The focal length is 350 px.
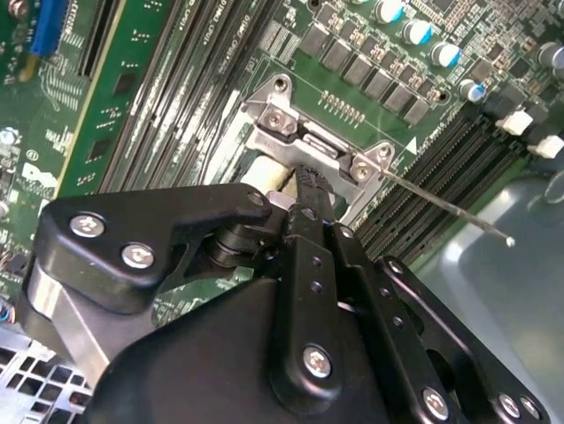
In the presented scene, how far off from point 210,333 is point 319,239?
0.179 feet

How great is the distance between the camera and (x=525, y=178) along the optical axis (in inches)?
6.53

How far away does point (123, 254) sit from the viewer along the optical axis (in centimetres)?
6.8

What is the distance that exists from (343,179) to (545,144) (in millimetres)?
82

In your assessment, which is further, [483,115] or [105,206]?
[483,115]

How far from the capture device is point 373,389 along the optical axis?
0.07 m

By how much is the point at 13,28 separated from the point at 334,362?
141 millimetres

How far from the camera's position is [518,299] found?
145 millimetres

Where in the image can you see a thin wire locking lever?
(442, 207)

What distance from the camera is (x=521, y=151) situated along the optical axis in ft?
0.48

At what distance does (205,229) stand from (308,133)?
3.03 inches

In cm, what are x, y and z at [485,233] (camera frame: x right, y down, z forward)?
(10.3, 1.1, 17.6)

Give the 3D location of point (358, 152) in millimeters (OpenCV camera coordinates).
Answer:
(34, -26, 156)

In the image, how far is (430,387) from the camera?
6.9 cm

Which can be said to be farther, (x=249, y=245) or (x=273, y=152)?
(x=273, y=152)

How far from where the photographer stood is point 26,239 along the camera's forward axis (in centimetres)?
18.7

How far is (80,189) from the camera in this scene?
0.15m

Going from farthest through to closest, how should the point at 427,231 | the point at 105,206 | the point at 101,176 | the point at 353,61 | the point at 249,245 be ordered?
the point at 427,231
the point at 101,176
the point at 353,61
the point at 249,245
the point at 105,206
